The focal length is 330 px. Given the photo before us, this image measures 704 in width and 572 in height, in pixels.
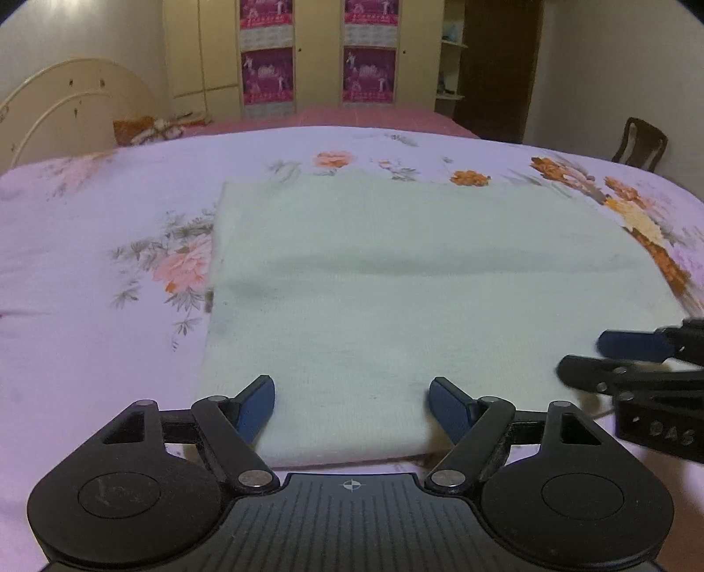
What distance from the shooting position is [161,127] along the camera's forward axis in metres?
1.435

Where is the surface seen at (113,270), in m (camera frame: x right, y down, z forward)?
(-0.199, -0.030, 0.219)

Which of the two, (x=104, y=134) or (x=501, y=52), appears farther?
(x=501, y=52)

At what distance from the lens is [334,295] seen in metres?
0.197

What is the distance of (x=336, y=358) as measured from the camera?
0.544 ft

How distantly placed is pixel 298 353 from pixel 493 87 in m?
3.351

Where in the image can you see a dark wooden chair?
(640, 143)

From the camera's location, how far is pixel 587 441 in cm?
6.9

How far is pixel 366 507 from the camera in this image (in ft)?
0.176

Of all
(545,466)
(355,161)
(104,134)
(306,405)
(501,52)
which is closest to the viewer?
(545,466)

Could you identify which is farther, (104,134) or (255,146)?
(104,134)

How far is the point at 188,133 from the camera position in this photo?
1.610m

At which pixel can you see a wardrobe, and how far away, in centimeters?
(317, 57), 184.7 centimeters

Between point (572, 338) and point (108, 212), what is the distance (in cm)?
45.1

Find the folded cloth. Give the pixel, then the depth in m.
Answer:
[423, 282], 0.205 m

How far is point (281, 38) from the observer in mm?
1700

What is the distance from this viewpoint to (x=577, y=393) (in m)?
0.146

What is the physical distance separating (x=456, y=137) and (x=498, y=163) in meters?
0.106

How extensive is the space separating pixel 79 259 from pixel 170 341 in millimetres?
170

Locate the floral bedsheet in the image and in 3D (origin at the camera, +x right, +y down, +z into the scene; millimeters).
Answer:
[97, 264], at (-225, -37, 224)

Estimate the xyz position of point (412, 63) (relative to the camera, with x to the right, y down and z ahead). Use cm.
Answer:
(45.9, -182.5, 192.6)
